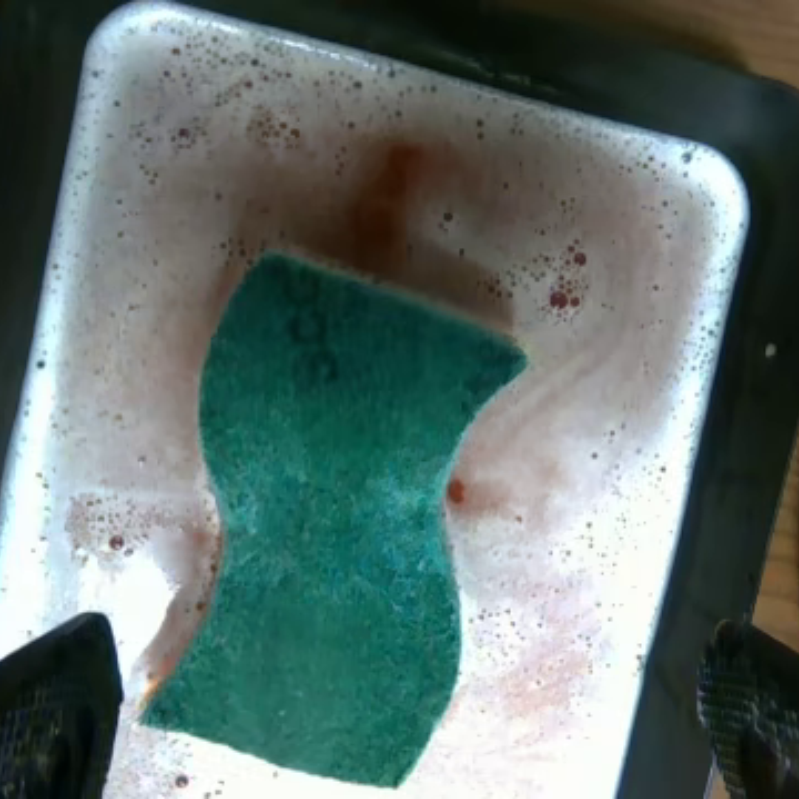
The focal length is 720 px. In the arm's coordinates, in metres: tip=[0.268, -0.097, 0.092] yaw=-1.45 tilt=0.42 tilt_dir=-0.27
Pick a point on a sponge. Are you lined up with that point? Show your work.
Sponge: at (329, 522)
Where the gripper would land: (351, 516)
Offset right in the image: about -0.005 m
Offset up in the image: about -0.001 m
Image right, in the arm's axes = (cos(yaw), sin(yaw)) = (cos(-1.45), sin(-1.45)) = (0.121, -0.993)
Image up, in the arm's axes = (-sin(yaw), cos(yaw)) = (0.993, 0.121)
Move = offset right * image right + offset up * image up = -0.005 * (0.121, -0.993) + (-0.001) * (0.993, 0.121) = (-0.002, 0.005) m
Goal = tip + move = (0.268, -0.097) + (-0.002, 0.005) = (0.266, -0.092) m
Length of the move = sqrt((-0.002)^2 + 0.005^2) = 0.005 m
Lined up (within 0.02 m)? 0.005 < 0.02, so yes
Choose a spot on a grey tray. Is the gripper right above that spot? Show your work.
Grey tray: at (777, 334)
Where the gripper would land: (351, 516)
Offset right in the image: about 0.119 m
Offset up in the image: about 0.047 m
Image right, in the arm's axes = (cos(yaw), sin(yaw)) = (cos(-1.45), sin(-1.45)) = (0.121, -0.993)
Image up, in the arm's axes = (-sin(yaw), cos(yaw)) = (0.993, 0.121)
Move = offset right * image right + offset up * image up = 0.119 * (0.121, -0.993) + 0.047 * (0.993, 0.121) = (0.061, -0.112) m
Goal = tip + move = (0.268, -0.097) + (0.061, -0.112) = (0.329, -0.209) m
Length of the move = sqrt(0.061^2 + (-0.112)^2) = 0.128 m
Lined up (within 0.02 m)? 0.128 >= 0.02, so no
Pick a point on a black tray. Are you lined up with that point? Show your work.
Black tray: at (780, 223)
Where the gripper would land: (351, 516)
Offset right in the image: about 0.116 m
Offset up in the image: about 0.077 m
Image right, in the arm's axes = (cos(yaw), sin(yaw)) = (cos(-1.45), sin(-1.45)) = (0.121, -0.993)
Image up, in the arm's axes = (-sin(yaw), cos(yaw)) = (0.993, 0.121)
Move = offset right * image right + offset up * image up = 0.116 * (0.121, -0.993) + 0.077 * (0.993, 0.121) = (0.090, -0.106) m
Goal = tip + move = (0.268, -0.097) + (0.090, -0.106) = (0.358, -0.203) m
Length of the move = sqrt(0.090^2 + (-0.106)^2) = 0.139 m
Lined up (within 0.02 m)? 0.139 >= 0.02, so no
